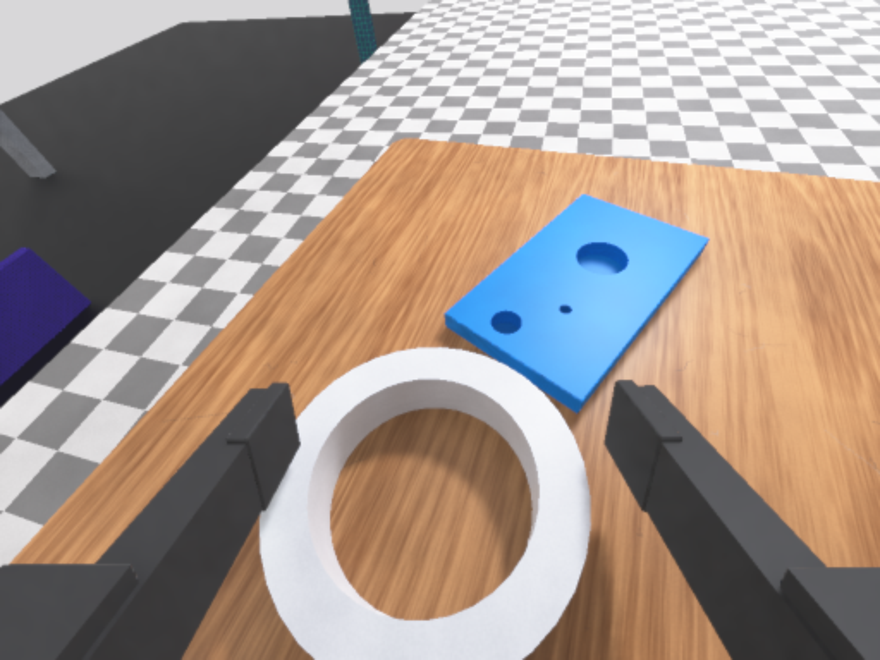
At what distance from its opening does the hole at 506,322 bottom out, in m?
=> around 0.009 m
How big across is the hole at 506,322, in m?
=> around 0.015 m
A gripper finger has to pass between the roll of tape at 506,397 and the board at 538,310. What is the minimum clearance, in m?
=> around 0.013 m
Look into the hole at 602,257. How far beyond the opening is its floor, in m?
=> around 0.009 m
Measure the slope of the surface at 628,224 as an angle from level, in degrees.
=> around 0 deg
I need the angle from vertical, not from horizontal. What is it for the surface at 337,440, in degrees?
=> around 1 deg
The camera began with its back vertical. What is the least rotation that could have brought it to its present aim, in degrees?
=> around 51 deg
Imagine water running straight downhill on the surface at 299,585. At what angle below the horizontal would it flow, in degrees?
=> around 0 deg
